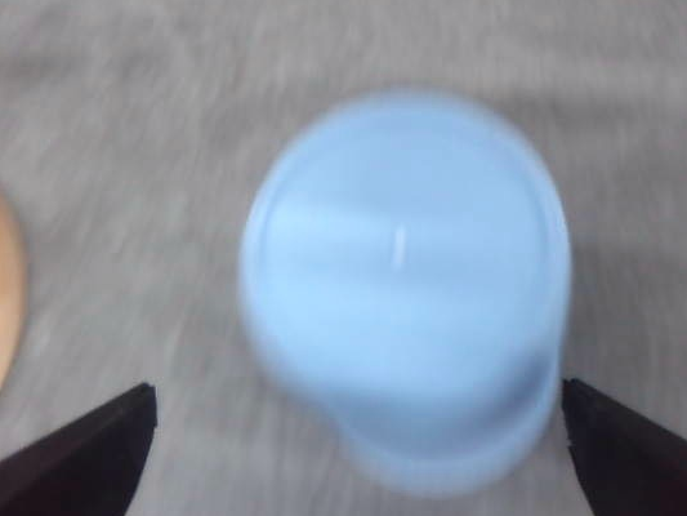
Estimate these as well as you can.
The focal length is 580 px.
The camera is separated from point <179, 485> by 8 inches.
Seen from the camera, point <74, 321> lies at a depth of 9 inches.
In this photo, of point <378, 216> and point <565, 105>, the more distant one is point <565, 105>.
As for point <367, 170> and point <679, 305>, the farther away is point <679, 305>.
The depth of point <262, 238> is 4 inches.
